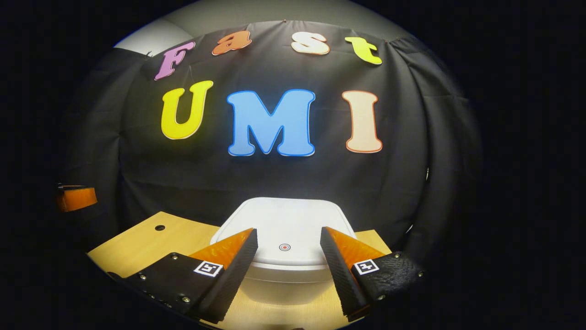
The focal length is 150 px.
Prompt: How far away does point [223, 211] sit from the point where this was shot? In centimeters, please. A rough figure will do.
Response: About 57 centimeters from the camera.

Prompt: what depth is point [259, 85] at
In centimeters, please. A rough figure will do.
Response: The depth is 48 centimeters.

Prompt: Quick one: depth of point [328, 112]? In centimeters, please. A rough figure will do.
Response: That's 50 centimeters.

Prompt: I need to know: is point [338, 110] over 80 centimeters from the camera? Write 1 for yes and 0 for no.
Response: 0

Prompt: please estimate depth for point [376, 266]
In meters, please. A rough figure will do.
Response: Estimated at 0.06 meters.

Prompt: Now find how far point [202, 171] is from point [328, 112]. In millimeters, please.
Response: ~572 millimeters

